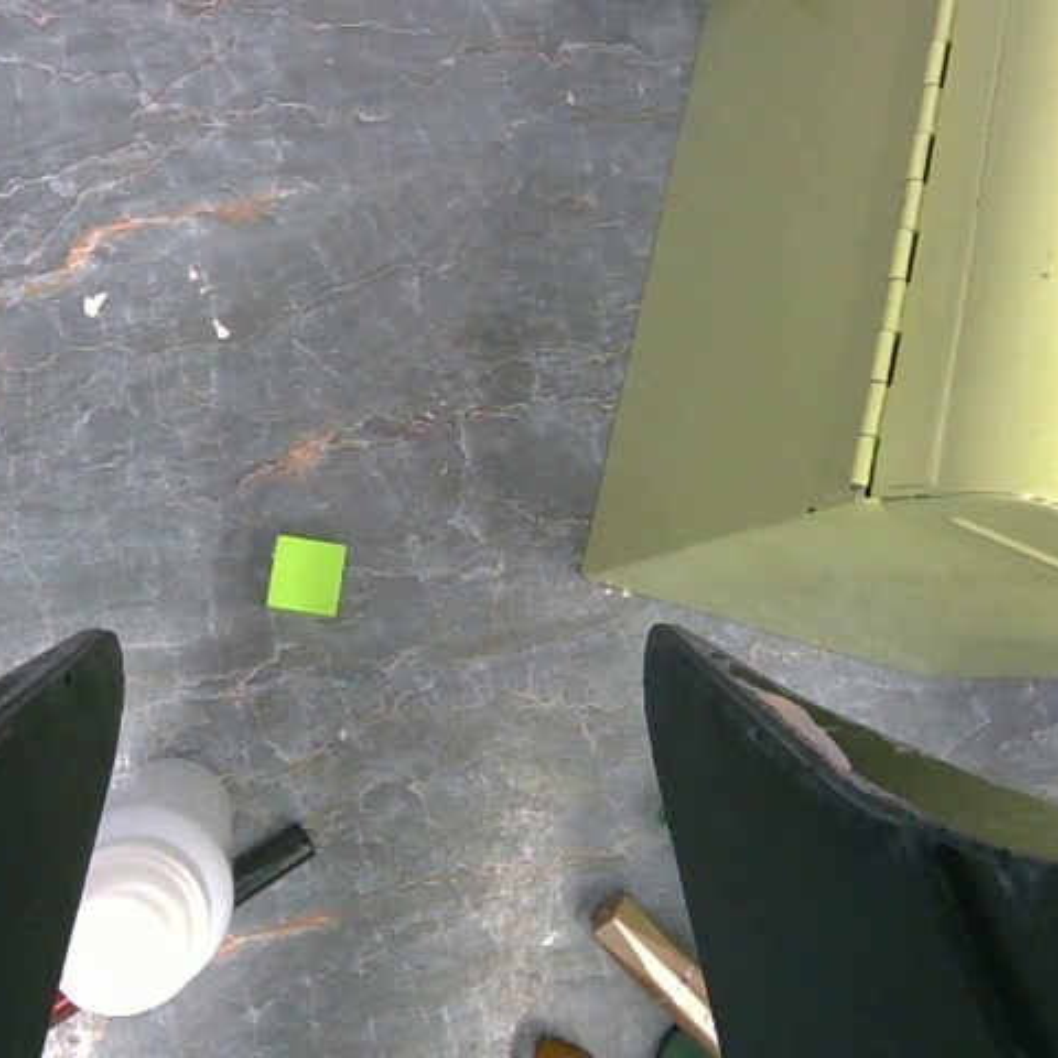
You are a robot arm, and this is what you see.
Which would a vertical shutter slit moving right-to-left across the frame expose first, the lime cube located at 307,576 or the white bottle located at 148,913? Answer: The lime cube.
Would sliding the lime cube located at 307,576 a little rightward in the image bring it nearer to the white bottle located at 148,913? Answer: No.
